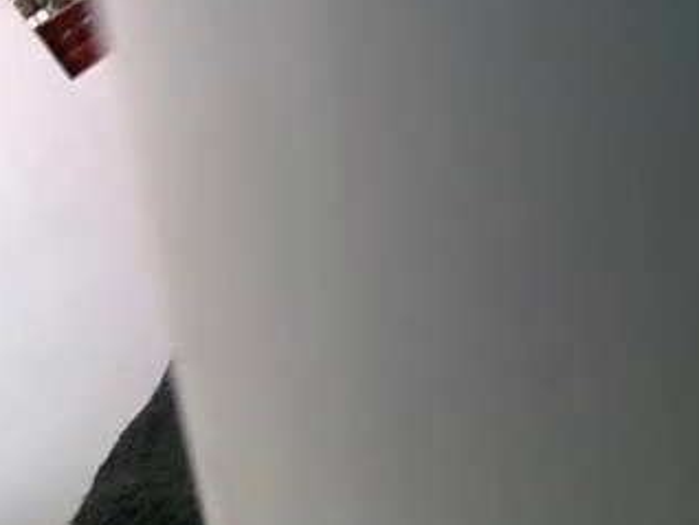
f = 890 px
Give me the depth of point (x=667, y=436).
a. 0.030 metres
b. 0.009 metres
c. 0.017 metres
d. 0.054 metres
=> d
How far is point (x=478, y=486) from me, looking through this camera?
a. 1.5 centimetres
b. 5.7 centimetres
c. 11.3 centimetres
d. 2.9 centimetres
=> b
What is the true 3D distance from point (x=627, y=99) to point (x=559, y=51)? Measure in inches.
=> 0.2 inches
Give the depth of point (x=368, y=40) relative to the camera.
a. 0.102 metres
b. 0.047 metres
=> b
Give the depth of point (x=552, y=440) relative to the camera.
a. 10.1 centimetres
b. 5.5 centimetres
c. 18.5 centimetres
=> b
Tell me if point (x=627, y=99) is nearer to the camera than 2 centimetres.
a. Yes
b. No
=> b
